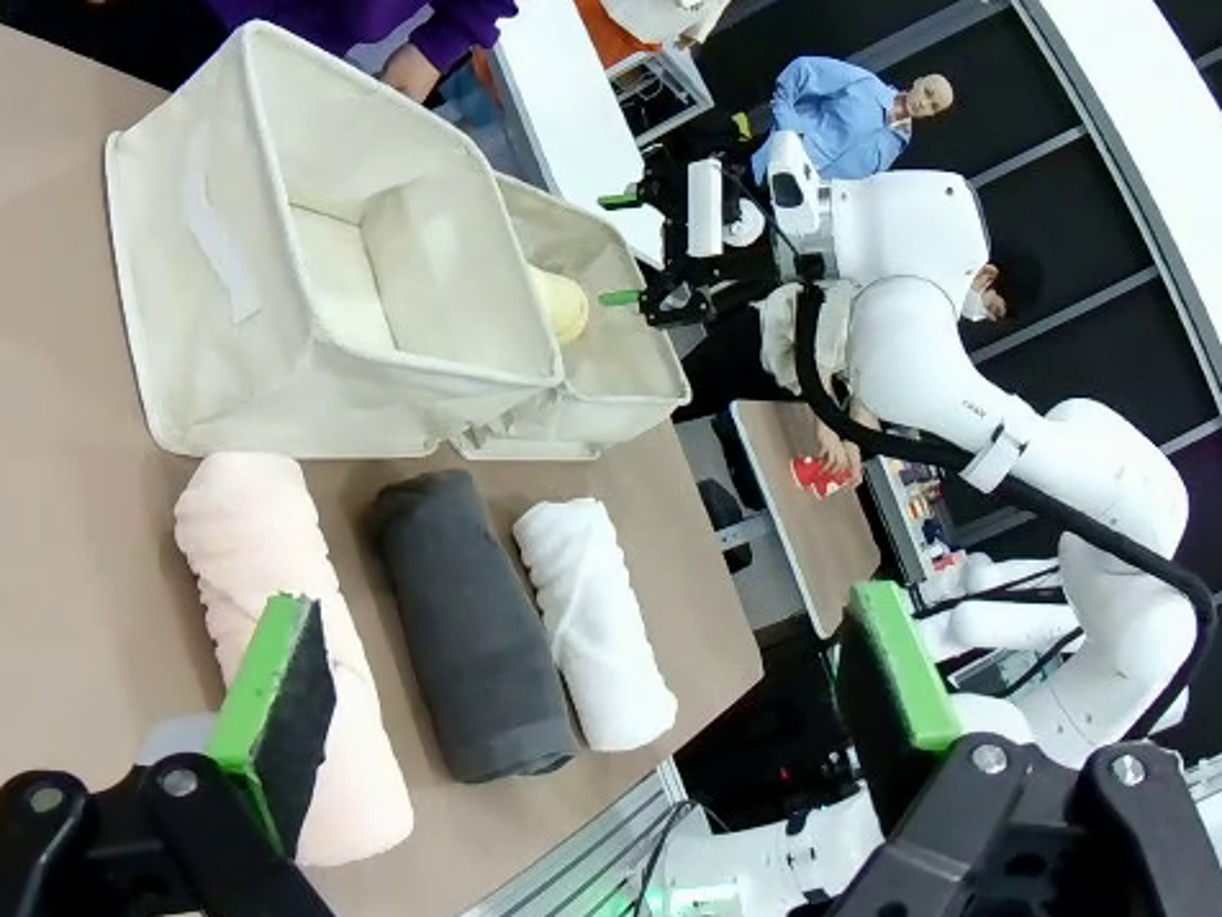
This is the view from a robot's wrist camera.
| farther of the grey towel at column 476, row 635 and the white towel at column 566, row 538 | the white towel |
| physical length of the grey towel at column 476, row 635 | 0.20 m |
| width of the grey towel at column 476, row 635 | 0.08 m |
